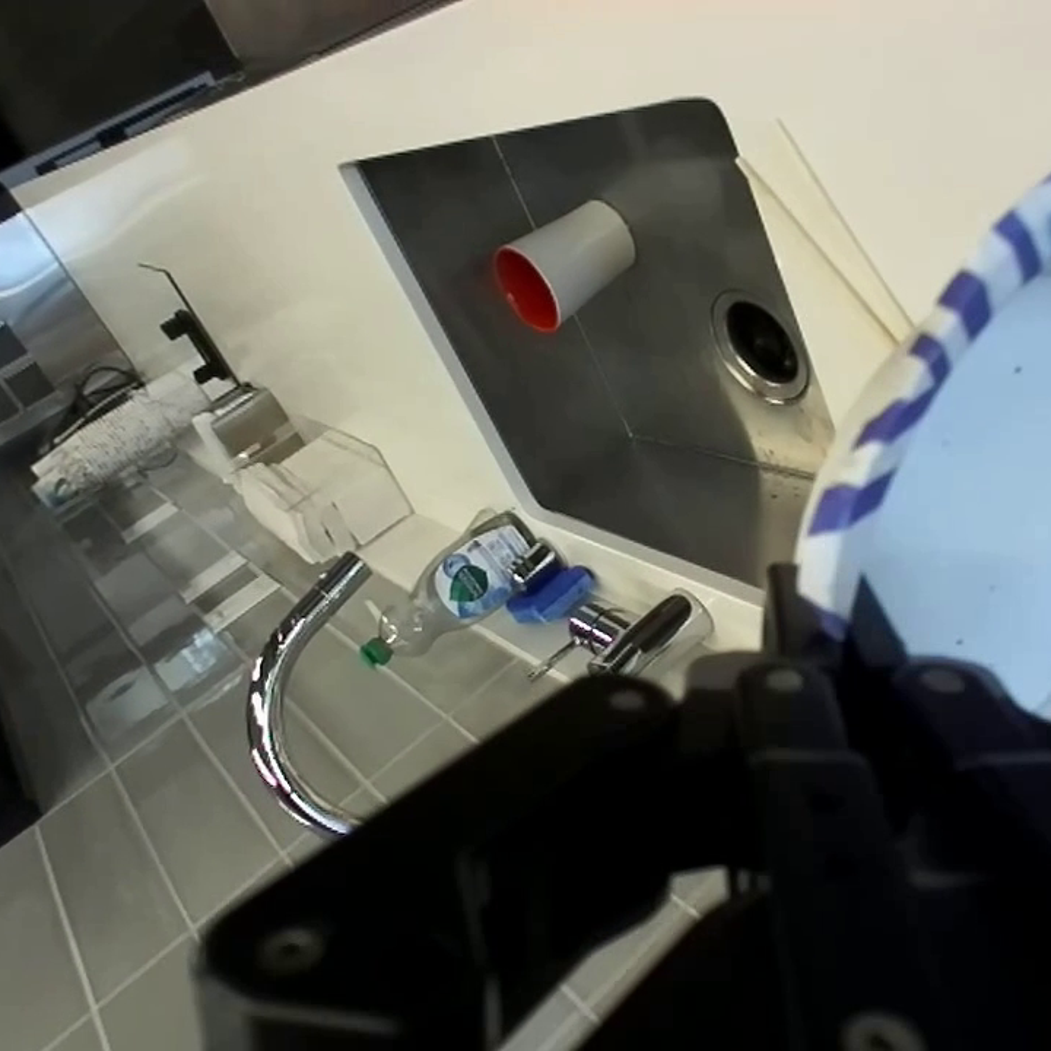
Q: Would the left arm have the shorter reach to the plate located at (1002, 508), if arms stood at the photo's left and right edges?
A: no
Q: If something struck the plate located at (1002, 508) on its right as seen in the photo, would the plate located at (1002, 508) move toward the middle or the edge of the frame?
A: the middle
